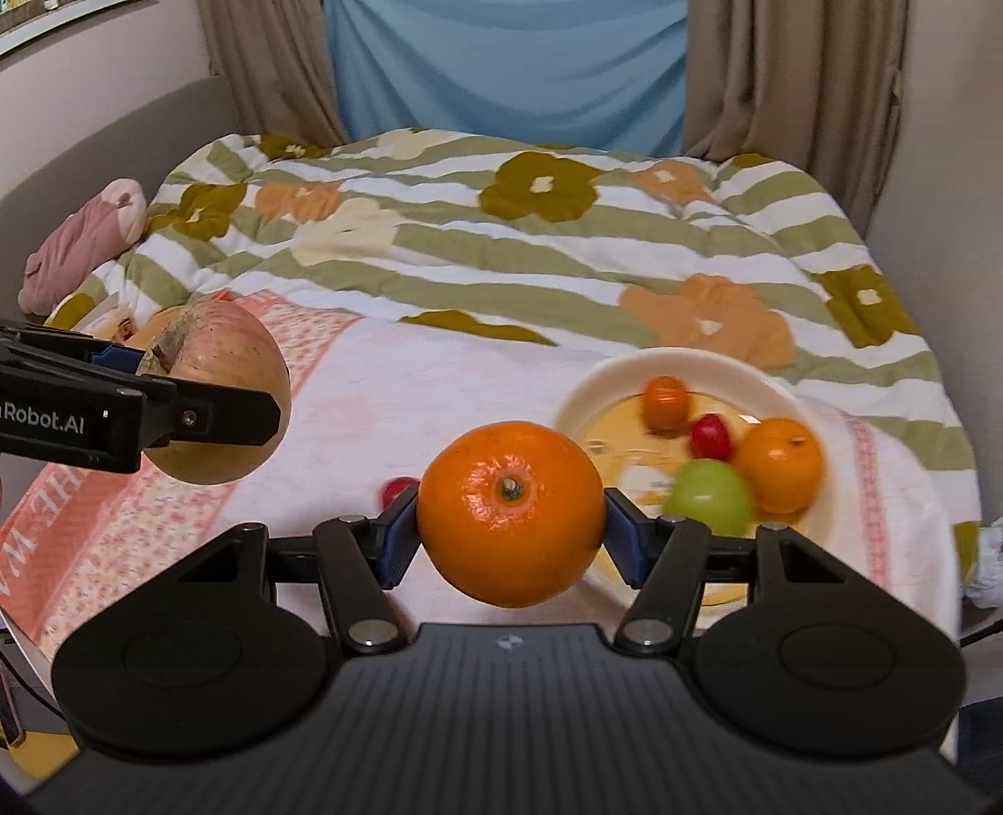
Input: Looking at the picture, what's the actual width of the orange at <509, 502>? Tell me briefly.
Output: Somewhere near 5.1 cm.
Input: how far the bowl at <729, 380> from the apple at <708, 493>
Tell me briefly.
Output: roughly 12.5 cm
Input: Range to the apple at <708, 493>? Tell me briefly.
Output: 23.0 cm or so.
Input: Let me know the depth of the bowl at <729, 380>. Tell me briefly.
Output: 32.2 cm, roughly.
Input: What's the distance to the orange at <509, 502> from the camera position? Tell me briefly.
Output: Maybe 11.3 cm.
